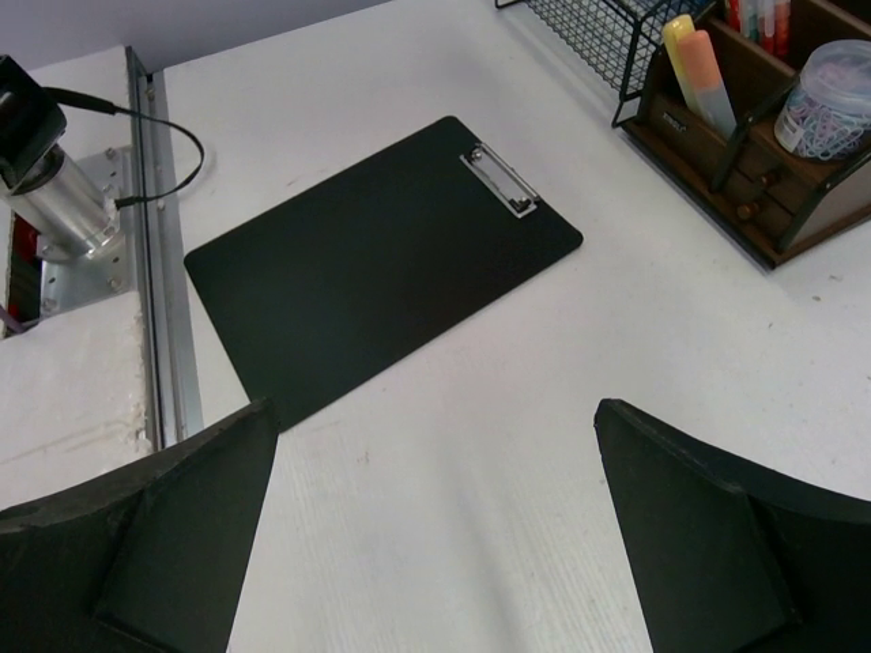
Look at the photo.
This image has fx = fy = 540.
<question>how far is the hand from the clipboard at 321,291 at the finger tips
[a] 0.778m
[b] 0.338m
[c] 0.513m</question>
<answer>[b] 0.338m</answer>
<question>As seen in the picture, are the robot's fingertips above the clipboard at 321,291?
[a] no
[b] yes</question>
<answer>[a] no</answer>
